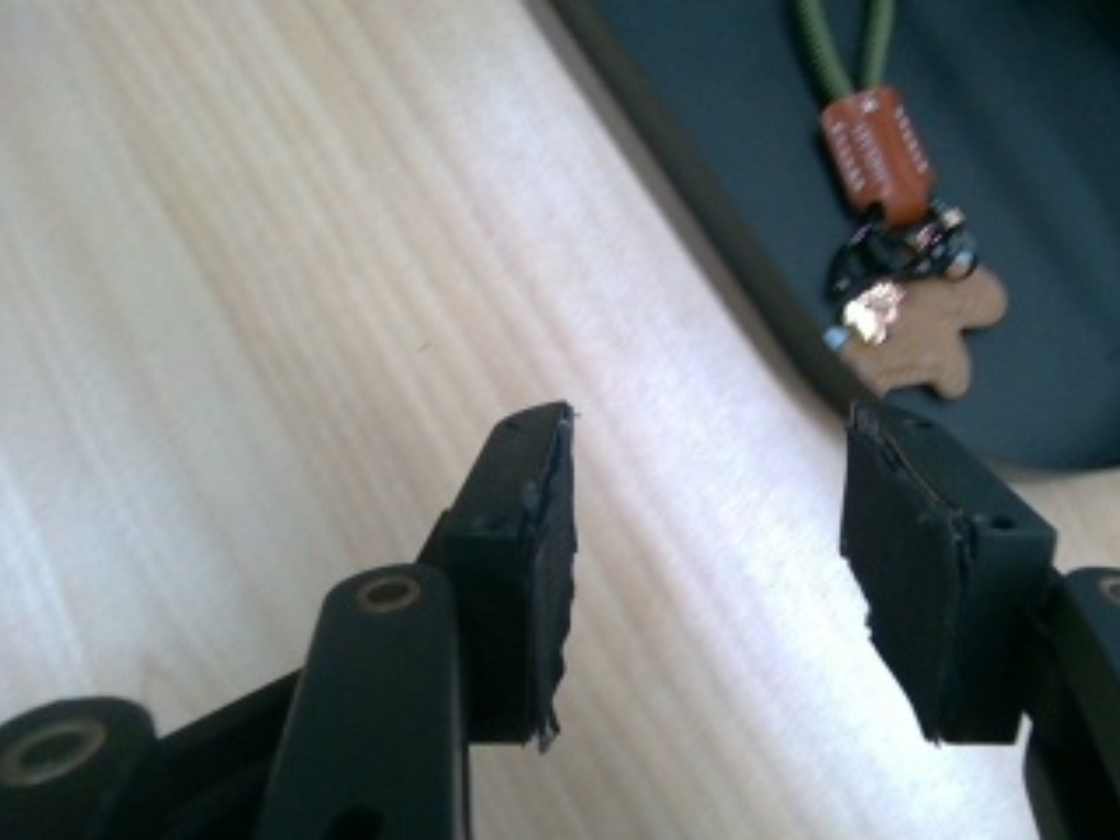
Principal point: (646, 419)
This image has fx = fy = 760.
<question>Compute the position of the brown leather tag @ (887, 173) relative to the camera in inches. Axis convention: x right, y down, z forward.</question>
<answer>(2.7, -2.8, 8.6)</answer>
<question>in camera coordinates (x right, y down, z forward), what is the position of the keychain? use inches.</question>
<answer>(3.0, -1.4, 8.6)</answer>
